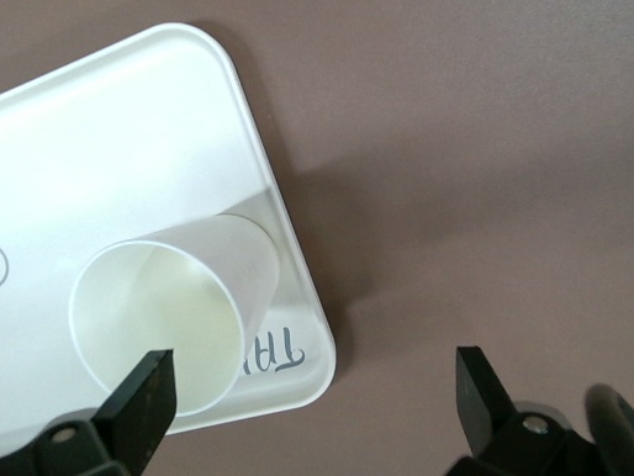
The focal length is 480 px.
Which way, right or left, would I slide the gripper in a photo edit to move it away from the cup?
right
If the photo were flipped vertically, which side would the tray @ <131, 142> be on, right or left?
left
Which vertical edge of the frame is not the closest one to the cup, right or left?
right
